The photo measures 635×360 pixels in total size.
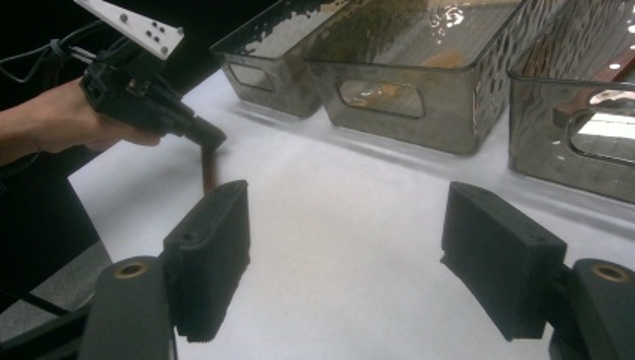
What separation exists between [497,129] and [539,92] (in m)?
0.090

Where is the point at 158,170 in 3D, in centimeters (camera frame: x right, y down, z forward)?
(-19.8, -1.2, 40.5)

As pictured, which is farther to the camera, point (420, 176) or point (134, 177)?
point (134, 177)

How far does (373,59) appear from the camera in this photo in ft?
1.185

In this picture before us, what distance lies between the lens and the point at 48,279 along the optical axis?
1406 millimetres

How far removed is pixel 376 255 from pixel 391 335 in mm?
52

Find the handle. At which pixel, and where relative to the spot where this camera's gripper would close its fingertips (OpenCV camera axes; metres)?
(208, 171), offset (-0.127, -0.016, 0.244)

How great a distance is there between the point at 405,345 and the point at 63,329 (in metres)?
0.162

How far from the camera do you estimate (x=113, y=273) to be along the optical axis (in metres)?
0.063

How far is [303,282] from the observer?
0.737 feet

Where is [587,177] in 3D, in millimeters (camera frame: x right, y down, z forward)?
(157, -1, 188)

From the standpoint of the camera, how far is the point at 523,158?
21.0cm

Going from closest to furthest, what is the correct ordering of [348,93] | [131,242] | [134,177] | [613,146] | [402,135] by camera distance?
1. [613,146]
2. [402,135]
3. [348,93]
4. [131,242]
5. [134,177]

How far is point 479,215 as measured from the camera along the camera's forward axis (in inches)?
3.22

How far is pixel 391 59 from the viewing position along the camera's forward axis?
384 mm

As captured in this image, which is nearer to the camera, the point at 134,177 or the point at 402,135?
the point at 402,135

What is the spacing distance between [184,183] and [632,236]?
36.9 centimetres

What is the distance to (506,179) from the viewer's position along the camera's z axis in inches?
8.80
